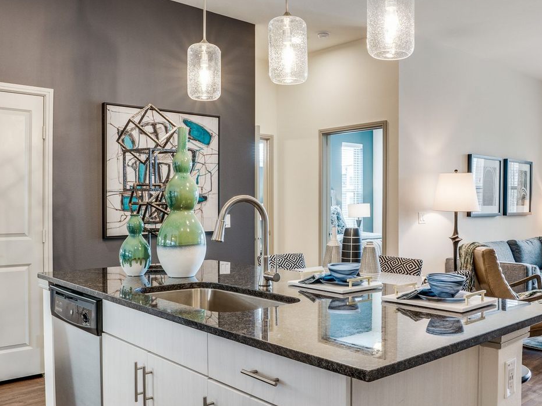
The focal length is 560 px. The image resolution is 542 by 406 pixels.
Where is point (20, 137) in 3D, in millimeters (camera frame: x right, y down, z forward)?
(-1661, -440, 4026)

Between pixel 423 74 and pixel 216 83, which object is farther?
pixel 423 74

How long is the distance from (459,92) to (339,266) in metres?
4.18

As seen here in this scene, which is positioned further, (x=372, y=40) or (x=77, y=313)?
(x=77, y=313)

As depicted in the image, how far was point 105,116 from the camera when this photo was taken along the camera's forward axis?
4.32 m

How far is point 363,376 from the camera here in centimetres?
119

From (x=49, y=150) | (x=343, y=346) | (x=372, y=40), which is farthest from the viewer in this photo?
(x=49, y=150)

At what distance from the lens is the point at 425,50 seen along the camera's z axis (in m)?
5.44

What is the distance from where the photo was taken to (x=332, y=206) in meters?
6.58

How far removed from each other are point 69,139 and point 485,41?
3.97 m

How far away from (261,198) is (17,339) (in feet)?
9.78

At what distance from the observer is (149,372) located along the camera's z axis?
2.11 m

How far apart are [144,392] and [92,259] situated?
235 centimetres

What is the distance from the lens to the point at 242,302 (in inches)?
95.8

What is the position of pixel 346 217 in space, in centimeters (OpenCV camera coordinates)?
(107, 20, 774)

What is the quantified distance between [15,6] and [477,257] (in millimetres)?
3436

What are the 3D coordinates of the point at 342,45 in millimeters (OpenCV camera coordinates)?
(732, -1591, 5649)

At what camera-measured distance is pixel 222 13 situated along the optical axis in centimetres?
491

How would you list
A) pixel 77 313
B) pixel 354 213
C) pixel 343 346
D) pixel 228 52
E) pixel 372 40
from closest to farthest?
pixel 343 346
pixel 372 40
pixel 77 313
pixel 228 52
pixel 354 213

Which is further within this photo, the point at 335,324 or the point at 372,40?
the point at 372,40

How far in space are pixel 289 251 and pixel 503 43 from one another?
317cm

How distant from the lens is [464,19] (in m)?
4.79
